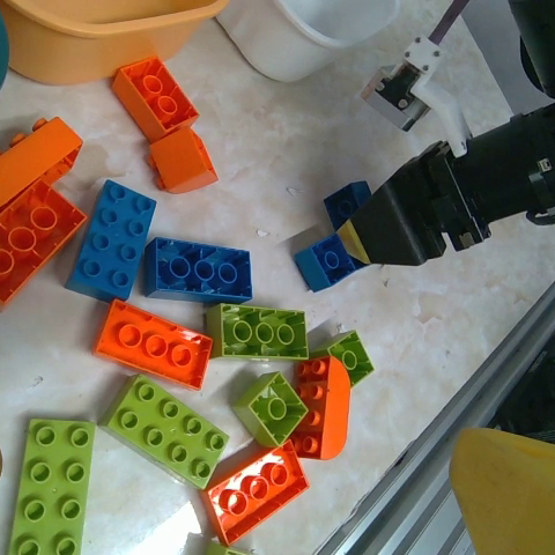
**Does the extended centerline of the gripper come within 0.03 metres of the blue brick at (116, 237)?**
No.

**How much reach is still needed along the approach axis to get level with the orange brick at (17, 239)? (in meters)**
0.146 metres.

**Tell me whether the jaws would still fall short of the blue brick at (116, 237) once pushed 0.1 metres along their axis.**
Yes.

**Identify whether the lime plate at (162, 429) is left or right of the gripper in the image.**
Left.

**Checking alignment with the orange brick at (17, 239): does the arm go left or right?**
Left.

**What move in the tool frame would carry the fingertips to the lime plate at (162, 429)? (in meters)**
0.033 metres left; 0.101 metres down; 0.109 metres forward.

